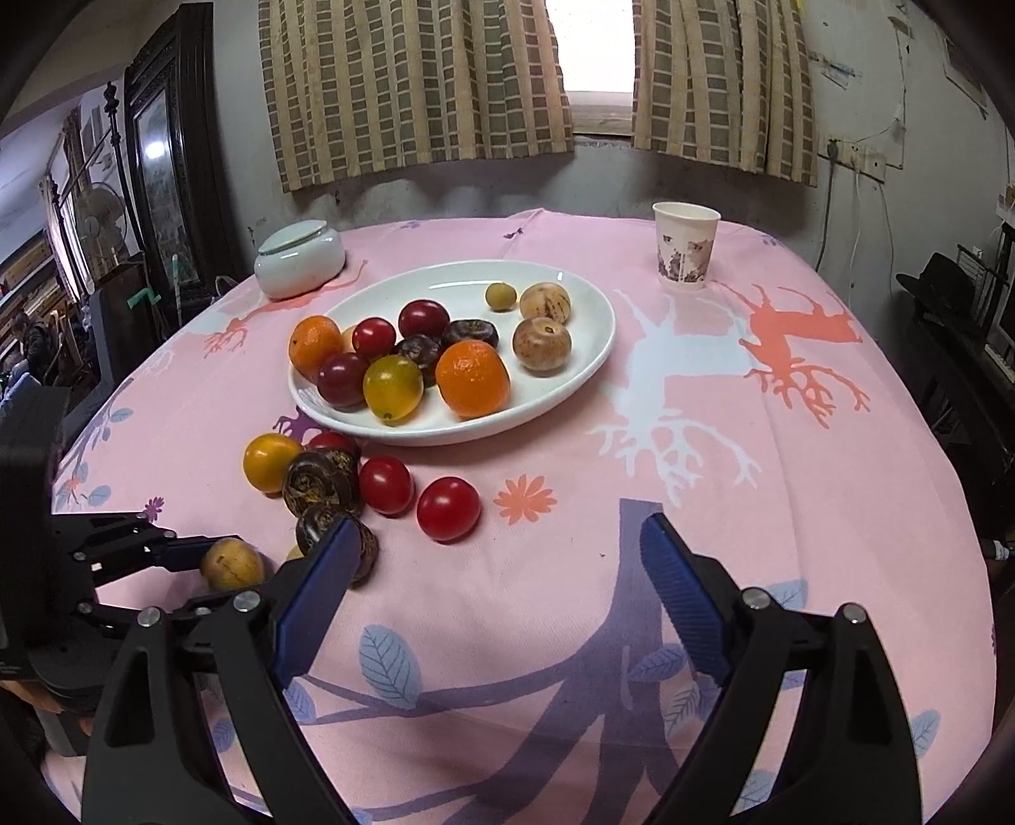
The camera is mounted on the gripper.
Operator: To bring the small yellow fruit at (230, 565) toward the paper cup, should the gripper drag it rightward in the image?
Options: no | yes
Robot: yes
Operator: Sorting items by how far they are from the camera, farthest first, does the paper cup come after the red tomato at (449, 505)?
Options: no | yes
Robot: no
Operator: Shove the red tomato at (449, 505) toward the paper cup: does it go left or right in this picture?
Options: right | left
Robot: right
Operator: Reading the image from its right edge, does the red tomato at (449, 505) come later than the small yellow fruit at (230, 565)?
Options: yes | no
Robot: no
